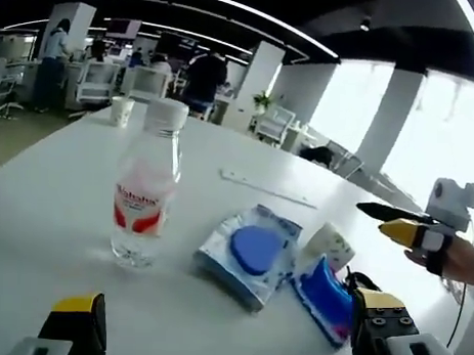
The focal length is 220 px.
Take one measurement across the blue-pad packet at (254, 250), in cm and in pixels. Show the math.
True span ≈ 13.0 cm
Edges: (221, 222), (286, 278)
Span in pixels = √((286 − 221)² + (278 − 222)²) = 86 px
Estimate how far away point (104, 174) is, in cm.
34.7
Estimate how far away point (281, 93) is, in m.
5.415
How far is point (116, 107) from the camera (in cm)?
52.5
